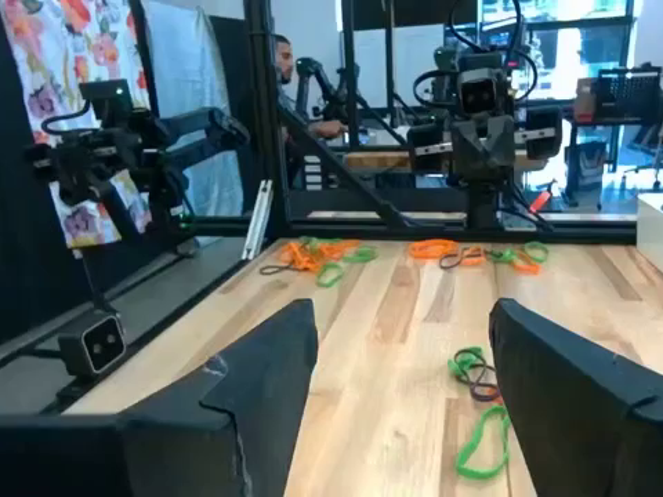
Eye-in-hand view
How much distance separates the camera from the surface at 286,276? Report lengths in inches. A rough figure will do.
The surface at 286,276 sits about 26 inches away.
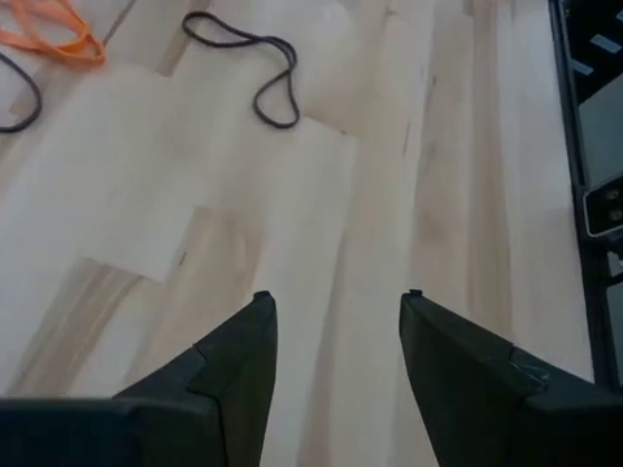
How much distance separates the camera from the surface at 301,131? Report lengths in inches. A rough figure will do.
The surface at 301,131 sits about 11 inches away.
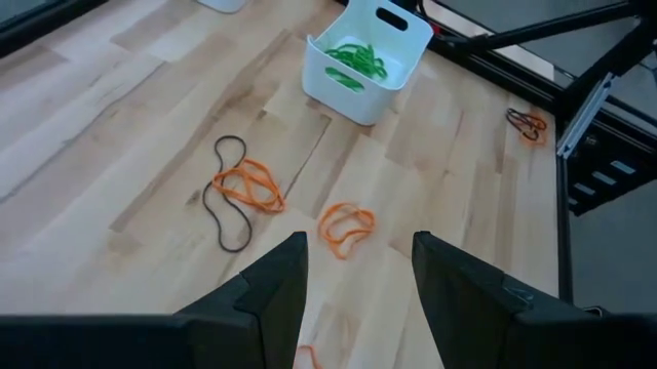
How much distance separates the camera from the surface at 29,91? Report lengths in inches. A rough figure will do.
The surface at 29,91 sits about 14 inches away.
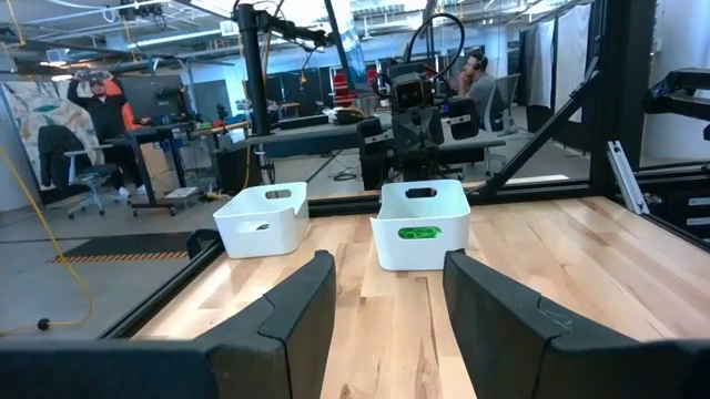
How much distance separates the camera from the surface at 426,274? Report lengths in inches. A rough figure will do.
The surface at 426,274 sits about 20 inches away.
